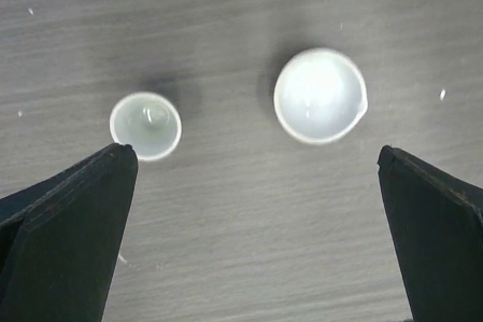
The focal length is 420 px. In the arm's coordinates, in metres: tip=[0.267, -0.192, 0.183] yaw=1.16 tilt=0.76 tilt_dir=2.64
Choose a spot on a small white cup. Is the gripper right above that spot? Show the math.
Small white cup: at (143, 120)
Spot straight below the gripper: (237, 104)
Gap right in the picture: about -0.065 m
Gap up in the picture: about -0.009 m
Picture right, in the arm's axes = (cos(yaw), sin(yaw)) = (cos(1.16), sin(1.16)) = (0.399, 0.917)
Picture up, in the arm's axes = (-sin(yaw), cos(yaw)) = (-0.917, 0.399)
Move = gap right * picture right + gap up * picture up = -0.065 * (0.399, 0.917) + (-0.009) * (-0.917, 0.399) = (-0.018, -0.063) m
New position = tip + move = (0.267, -0.192) + (-0.018, -0.063) = (0.249, -0.255) m
Length of the move = sqrt((-0.018)^2 + (-0.063)^2) = 0.066 m
Lined up (within 0.02 m)? 0.066 >= 0.02, so no
